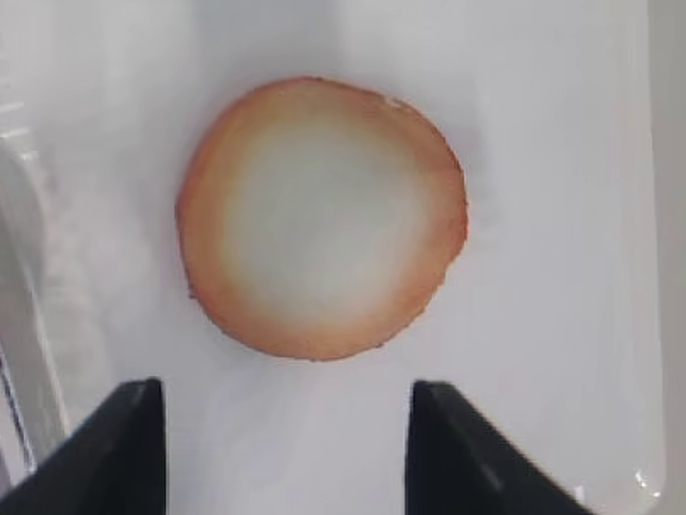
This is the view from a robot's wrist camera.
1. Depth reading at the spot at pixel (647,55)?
About 11.9 inches.
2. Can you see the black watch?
Nope.
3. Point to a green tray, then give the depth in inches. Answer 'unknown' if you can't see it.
unknown
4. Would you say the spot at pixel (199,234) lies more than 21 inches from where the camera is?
Nope.
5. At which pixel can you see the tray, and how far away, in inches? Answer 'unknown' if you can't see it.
(620,414), 13.6 inches
